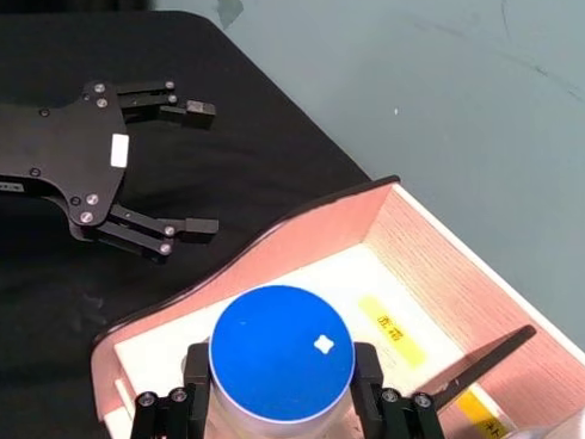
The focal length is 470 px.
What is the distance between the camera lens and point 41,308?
318mm

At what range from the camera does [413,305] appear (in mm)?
294

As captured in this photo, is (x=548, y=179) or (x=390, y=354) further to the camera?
(x=548, y=179)

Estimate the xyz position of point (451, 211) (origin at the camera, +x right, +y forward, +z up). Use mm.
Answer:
(152, 462, 8)

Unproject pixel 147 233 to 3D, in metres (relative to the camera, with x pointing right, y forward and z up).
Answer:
(-0.076, 0.242, -0.007)

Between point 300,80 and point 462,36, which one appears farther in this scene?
point 300,80

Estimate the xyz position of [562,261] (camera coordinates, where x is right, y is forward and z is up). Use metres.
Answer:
(0.215, 0.388, -0.034)

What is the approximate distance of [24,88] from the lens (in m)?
0.490

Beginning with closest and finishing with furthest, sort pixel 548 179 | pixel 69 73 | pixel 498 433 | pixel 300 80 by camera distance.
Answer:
pixel 498 433 < pixel 548 179 < pixel 69 73 < pixel 300 80

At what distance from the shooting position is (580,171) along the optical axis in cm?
35.9

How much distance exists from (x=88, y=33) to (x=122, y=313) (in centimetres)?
44.6

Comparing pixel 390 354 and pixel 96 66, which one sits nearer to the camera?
pixel 390 354

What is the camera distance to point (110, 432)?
272 millimetres

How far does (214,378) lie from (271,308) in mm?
29

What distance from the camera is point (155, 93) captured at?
27.4 centimetres

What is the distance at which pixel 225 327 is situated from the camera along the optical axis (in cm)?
15.3

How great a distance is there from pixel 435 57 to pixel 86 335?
1.217 ft

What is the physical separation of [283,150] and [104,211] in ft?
1.031

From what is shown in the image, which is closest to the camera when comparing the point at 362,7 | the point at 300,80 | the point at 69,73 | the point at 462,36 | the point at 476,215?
the point at 462,36

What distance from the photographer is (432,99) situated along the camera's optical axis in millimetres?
445

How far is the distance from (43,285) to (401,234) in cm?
25.3

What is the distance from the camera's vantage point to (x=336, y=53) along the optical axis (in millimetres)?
530

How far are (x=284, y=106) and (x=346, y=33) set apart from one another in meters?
0.122
